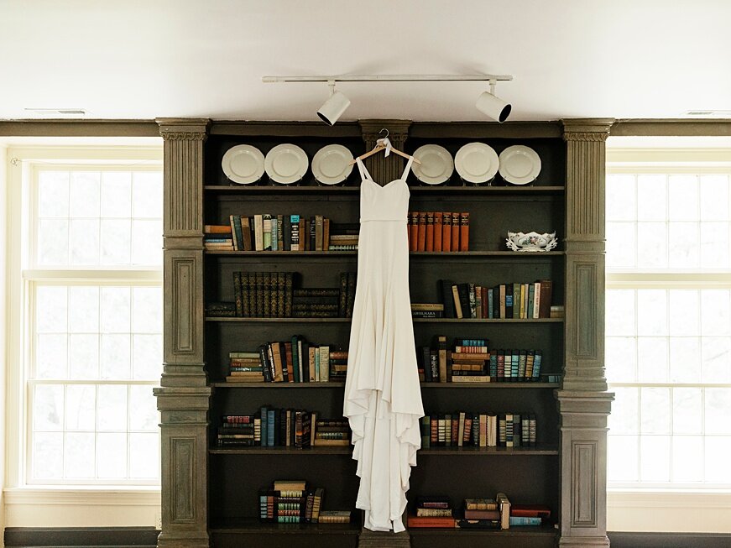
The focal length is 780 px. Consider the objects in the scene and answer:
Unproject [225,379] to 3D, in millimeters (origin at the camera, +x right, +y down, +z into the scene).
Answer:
(-898, 678, 5030)

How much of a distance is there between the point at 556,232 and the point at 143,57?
2.80 metres

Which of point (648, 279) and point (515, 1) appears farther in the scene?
point (648, 279)

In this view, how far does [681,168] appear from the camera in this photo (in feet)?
17.6

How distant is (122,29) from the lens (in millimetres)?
3166

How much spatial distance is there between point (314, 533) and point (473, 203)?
232 cm

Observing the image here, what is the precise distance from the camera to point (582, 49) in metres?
3.41

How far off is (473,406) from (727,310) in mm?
1900

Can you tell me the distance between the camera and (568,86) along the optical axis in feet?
13.2

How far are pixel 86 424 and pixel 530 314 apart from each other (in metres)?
3.08

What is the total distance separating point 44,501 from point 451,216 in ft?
10.8

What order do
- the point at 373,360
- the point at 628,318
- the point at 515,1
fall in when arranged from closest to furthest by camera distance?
the point at 515,1, the point at 373,360, the point at 628,318

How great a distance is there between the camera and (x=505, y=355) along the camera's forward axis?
4.89m

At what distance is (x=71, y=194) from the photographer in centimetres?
541

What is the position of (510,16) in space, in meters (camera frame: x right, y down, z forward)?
(0.55, -0.98, 2.98)

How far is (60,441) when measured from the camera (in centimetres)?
537

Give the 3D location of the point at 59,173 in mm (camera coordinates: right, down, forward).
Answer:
(-2104, -692, 5408)

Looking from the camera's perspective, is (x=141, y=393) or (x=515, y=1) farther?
(x=141, y=393)

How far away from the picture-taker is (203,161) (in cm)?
484

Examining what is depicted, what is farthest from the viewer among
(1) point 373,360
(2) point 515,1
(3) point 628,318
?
(3) point 628,318

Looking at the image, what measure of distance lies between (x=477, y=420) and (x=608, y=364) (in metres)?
1.15

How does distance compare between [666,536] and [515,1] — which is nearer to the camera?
[515,1]

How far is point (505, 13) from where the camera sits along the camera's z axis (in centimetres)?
295
